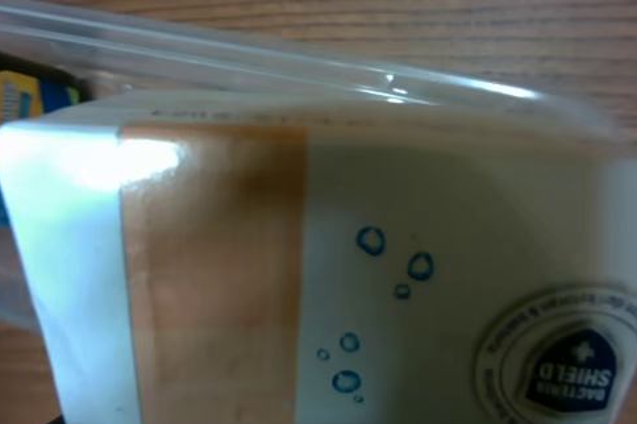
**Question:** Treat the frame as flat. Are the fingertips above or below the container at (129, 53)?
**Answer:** In the frame, the fingertips are below the container at (129, 53).

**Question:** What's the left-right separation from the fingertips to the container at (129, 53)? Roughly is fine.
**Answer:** Centering the tool tip on the container at (129, 53) calls for a sideways translation of 12cm left.

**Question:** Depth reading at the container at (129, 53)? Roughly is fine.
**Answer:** The depth at the container at (129, 53) is 27cm.

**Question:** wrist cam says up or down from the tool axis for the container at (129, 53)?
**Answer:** In the gripper's camera frame, the direction toward the container at (129, 53) is up.

